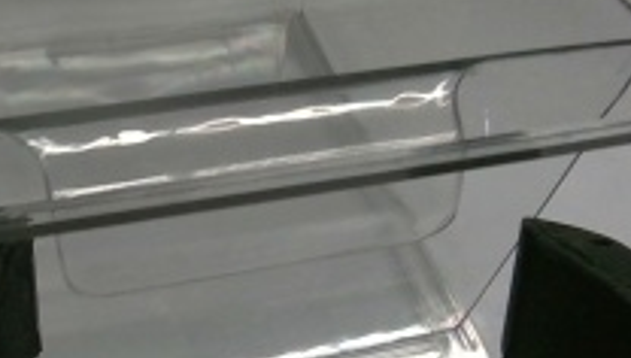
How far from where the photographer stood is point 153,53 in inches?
10.17

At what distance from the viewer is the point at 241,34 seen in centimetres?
27.3

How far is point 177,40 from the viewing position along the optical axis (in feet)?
0.87

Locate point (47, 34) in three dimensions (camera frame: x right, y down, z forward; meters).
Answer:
(-0.108, -0.058, 0.254)

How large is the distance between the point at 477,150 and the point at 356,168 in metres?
0.02

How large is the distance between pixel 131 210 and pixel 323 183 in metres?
0.03

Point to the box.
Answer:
[171, 159]

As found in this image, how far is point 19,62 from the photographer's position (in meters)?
0.24

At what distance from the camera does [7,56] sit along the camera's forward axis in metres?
0.24

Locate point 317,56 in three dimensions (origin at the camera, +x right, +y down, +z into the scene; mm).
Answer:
(-1, -48, 268)

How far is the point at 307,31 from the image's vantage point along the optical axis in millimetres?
278

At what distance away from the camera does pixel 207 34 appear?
0.887ft

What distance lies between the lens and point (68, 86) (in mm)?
240
